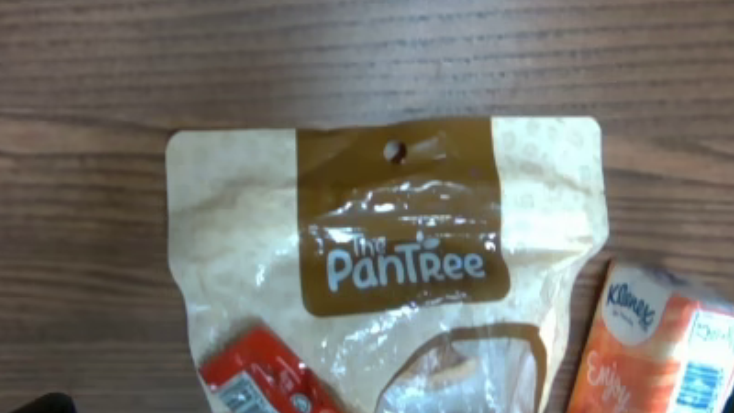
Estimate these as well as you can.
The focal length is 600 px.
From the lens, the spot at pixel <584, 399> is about 8.8 inches away.
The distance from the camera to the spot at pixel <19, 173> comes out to 8.1 inches.
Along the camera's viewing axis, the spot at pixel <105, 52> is 7.9 inches out.
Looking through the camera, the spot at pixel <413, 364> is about 8.1 inches away.
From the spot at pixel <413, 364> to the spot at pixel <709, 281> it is 5.1 inches.
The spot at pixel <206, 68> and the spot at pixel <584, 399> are 7.3 inches apart.
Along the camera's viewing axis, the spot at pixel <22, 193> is 8.1 inches out.
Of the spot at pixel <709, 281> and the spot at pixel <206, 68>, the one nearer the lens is the spot at pixel <206, 68>.
